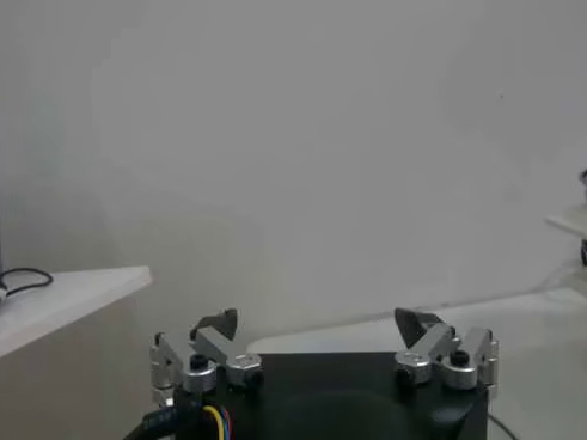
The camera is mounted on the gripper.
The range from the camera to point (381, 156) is 642 mm.
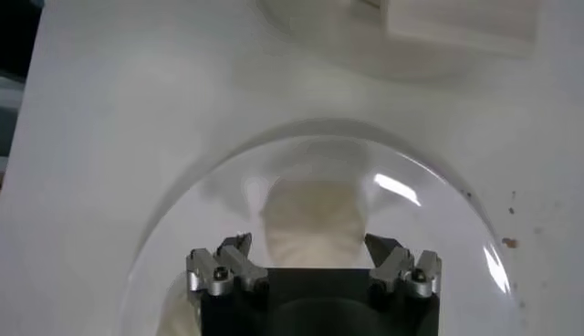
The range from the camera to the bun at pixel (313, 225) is 258 mm.
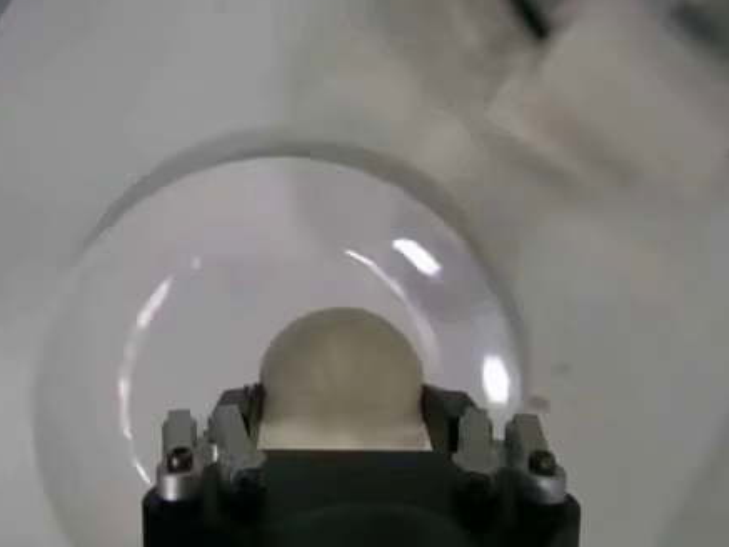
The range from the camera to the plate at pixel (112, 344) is 325 mm.
